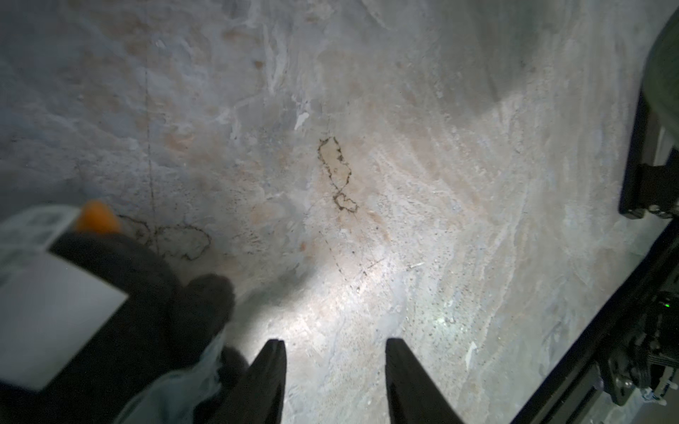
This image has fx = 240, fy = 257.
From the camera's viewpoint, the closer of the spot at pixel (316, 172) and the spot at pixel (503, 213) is the spot at pixel (316, 172).
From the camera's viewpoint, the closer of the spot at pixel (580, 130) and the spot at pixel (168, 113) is the spot at pixel (168, 113).
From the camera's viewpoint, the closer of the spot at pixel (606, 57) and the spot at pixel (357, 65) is the spot at pixel (357, 65).
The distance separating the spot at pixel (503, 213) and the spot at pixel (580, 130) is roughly 12 cm.
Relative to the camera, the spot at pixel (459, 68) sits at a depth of 17 cm.
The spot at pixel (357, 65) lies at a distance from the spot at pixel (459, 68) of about 8 cm.
